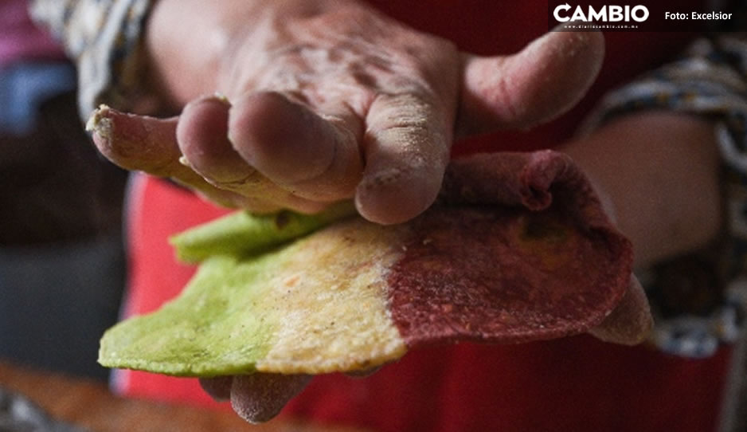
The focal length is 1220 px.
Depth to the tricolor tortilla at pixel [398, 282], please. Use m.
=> 0.319 meters
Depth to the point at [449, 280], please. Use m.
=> 0.320 meters
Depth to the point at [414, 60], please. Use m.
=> 0.383 meters
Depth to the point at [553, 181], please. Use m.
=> 0.337 meters
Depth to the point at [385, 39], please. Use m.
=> 0.403 meters
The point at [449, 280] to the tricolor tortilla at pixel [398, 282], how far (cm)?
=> 1.3 centimeters
